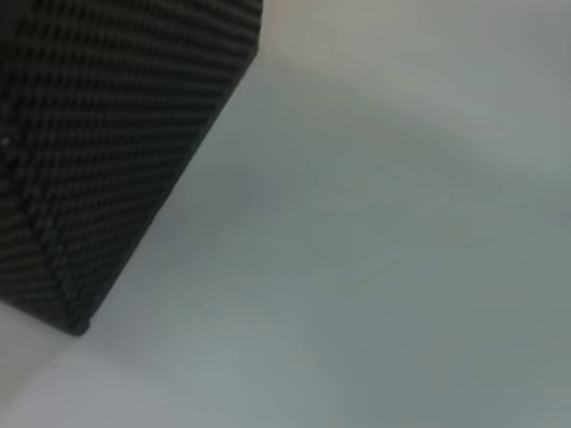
Input: Where along the depth axis is the spot at (370, 262), counting from the camera (centimeters)? No need to be exact.
Output: 22 centimetres
Input: At what distance from the camera does the spot at (550, 271) appear (centimeters)? No need to be exact.
Output: 22 centimetres
Input: So how far away from us is the spot at (29, 318) in this picture (centimeters)? No need to be exact.
Output: 21 centimetres
Input: the depth at the spot at (232, 53) (centimeters)? No need to be exact.
Output: 21 centimetres
Input: please estimate depth for the spot at (53, 343)
In centimeters, please. No need to be exact.
Output: 21 centimetres
